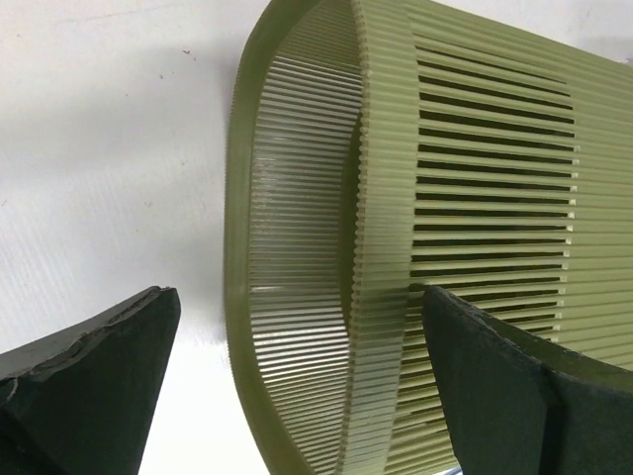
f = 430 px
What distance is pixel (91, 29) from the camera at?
30.7 cm
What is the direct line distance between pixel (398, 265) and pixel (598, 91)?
13.3 cm
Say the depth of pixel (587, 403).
6.5 cm
